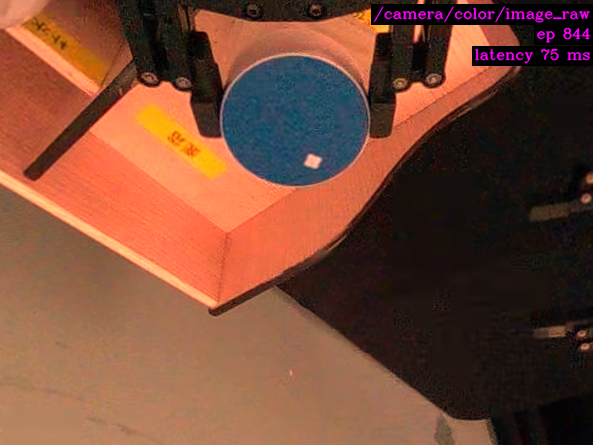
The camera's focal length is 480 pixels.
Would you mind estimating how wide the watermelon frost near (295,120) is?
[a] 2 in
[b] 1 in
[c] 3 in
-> a
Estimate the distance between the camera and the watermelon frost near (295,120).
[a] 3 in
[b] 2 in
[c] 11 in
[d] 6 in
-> d
